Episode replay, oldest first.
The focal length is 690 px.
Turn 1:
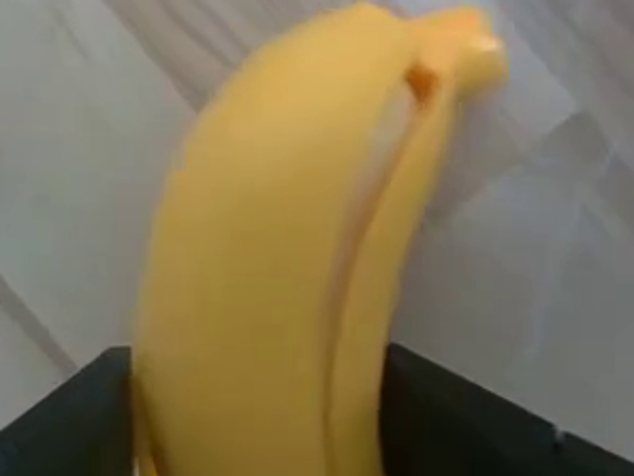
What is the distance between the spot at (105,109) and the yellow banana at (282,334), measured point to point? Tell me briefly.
~49 millimetres
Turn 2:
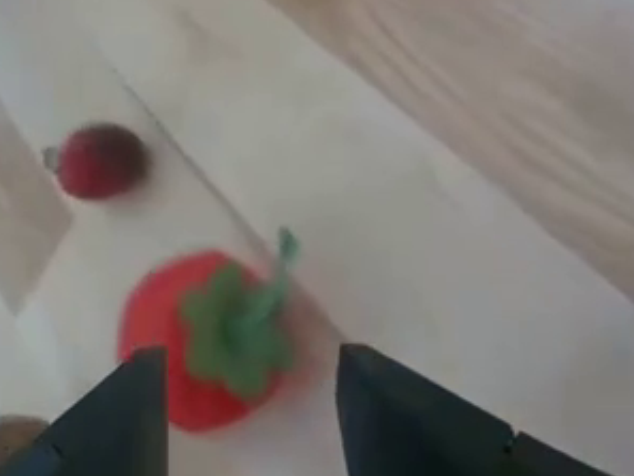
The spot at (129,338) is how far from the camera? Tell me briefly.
Somewhere near 146 millimetres.
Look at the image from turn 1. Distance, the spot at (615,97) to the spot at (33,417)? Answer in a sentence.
That's roughly 90 millimetres.
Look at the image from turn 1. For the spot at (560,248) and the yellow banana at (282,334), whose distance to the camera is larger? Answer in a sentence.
The spot at (560,248) lies farther out.
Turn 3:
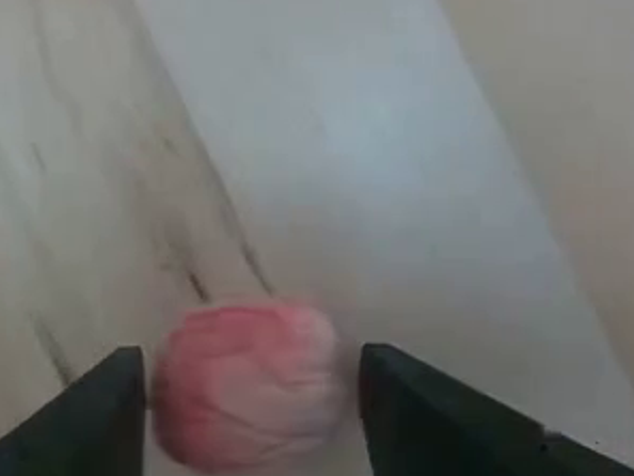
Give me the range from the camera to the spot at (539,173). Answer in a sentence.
The depth is 119 millimetres.
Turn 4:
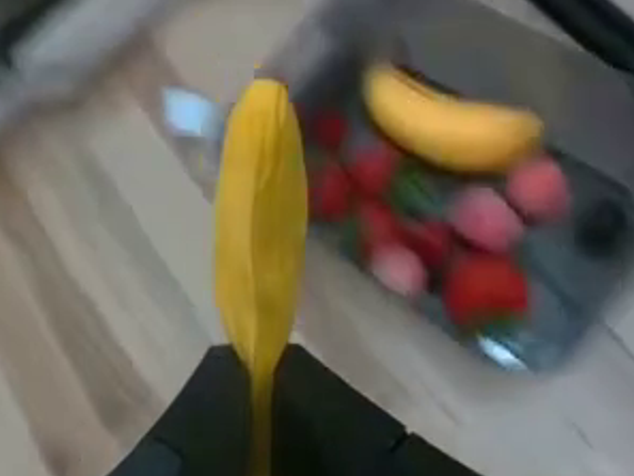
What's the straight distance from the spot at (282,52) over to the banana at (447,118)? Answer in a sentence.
I get 96 millimetres.
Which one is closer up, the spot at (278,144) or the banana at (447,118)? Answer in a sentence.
The spot at (278,144) is nearer.
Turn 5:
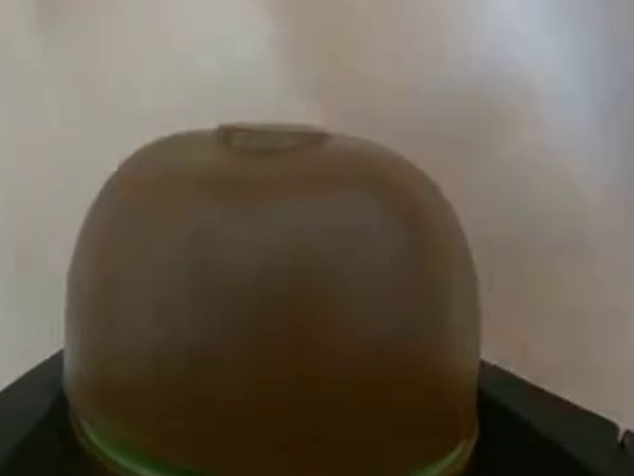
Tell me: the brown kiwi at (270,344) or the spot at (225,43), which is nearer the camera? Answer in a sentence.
It looks like the brown kiwi at (270,344) is nearer.
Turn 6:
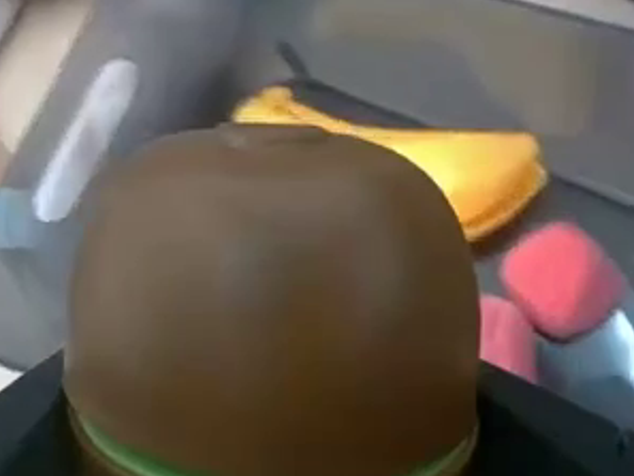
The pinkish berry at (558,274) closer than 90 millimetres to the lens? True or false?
False
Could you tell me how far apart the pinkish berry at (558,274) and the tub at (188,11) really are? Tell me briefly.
Best guess: 139 millimetres.
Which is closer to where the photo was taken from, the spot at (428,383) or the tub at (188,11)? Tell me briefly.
The spot at (428,383).
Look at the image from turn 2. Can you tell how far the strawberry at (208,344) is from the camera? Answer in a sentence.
Its depth is about 133 millimetres.
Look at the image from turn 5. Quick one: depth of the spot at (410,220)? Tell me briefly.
Looks like 76 millimetres.
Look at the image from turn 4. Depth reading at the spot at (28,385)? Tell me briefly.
About 419 millimetres.
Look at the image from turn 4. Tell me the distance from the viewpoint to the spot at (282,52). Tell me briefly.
About 373 millimetres.
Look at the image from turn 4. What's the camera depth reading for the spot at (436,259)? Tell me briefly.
Estimated at 385 millimetres.
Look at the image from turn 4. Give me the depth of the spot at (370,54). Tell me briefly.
Approximately 430 millimetres.
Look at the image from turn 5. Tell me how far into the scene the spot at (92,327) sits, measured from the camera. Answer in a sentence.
It's roughly 76 millimetres from the lens.
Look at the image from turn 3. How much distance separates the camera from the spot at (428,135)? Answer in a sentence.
The depth is 118 millimetres.
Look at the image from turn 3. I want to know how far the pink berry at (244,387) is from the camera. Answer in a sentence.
It's roughly 90 millimetres from the lens.
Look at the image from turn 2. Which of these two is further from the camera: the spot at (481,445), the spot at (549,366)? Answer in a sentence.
The spot at (549,366) is deeper.
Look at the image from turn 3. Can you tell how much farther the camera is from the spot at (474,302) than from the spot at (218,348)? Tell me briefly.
Roughly 26 millimetres.
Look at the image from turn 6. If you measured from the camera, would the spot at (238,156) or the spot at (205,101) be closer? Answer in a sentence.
The closer one is the spot at (238,156).
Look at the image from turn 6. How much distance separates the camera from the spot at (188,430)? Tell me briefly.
70 millimetres, roughly.
